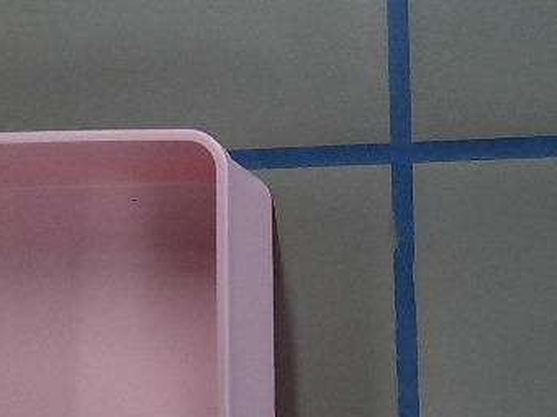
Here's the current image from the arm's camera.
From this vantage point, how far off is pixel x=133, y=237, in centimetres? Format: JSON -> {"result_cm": 38.4}
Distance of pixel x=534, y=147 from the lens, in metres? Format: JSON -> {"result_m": 0.346}
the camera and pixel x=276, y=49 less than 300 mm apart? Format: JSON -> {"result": false}
